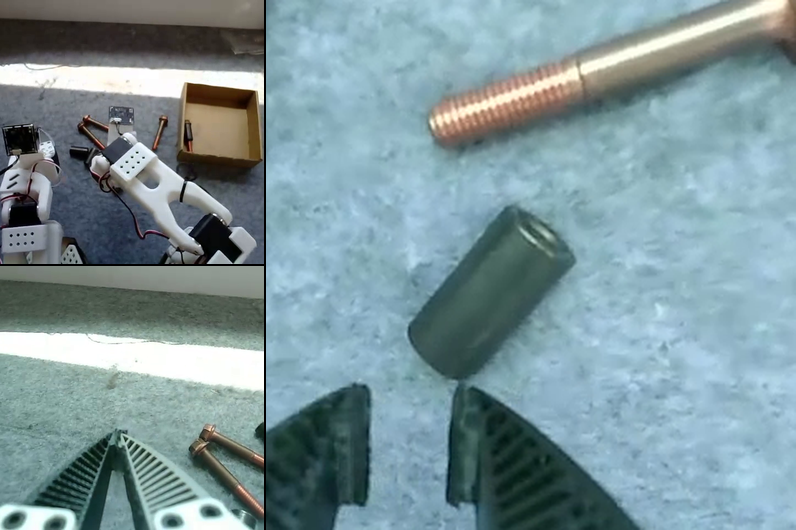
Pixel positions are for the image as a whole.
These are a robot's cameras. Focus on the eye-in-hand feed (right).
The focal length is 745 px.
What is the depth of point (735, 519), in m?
0.17
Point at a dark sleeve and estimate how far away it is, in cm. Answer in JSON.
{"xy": [492, 290], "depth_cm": 14.6}
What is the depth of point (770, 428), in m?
0.17
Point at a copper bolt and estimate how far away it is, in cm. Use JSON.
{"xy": [646, 45], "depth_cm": 13.4}
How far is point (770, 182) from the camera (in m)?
0.15
